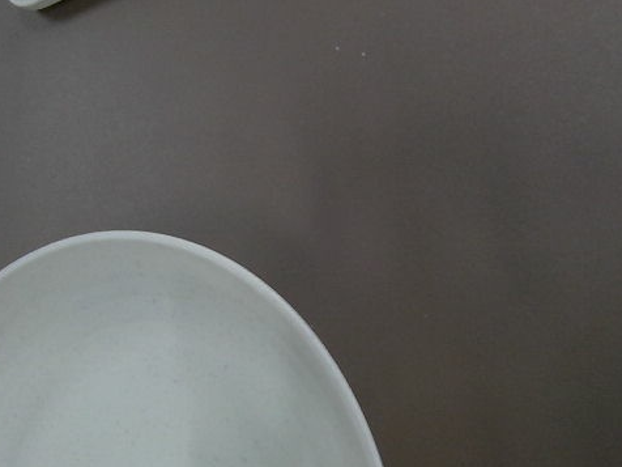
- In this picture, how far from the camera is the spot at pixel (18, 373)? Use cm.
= 23
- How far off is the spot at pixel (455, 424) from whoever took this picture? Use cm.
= 22
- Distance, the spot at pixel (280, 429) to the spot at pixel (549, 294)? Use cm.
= 11
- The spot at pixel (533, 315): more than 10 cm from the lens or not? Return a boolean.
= True
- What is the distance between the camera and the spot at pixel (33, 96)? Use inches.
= 15
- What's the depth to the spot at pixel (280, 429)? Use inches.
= 8
